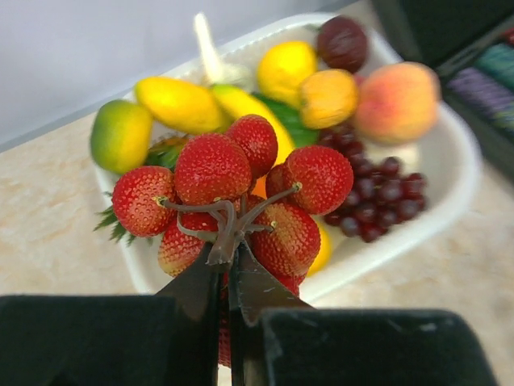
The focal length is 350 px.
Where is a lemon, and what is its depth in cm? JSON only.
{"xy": [288, 64], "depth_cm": 38.1}
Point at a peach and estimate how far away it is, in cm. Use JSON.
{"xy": [395, 115], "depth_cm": 31.6}
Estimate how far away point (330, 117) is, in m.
0.344
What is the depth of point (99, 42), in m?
0.520
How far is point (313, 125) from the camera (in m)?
0.356
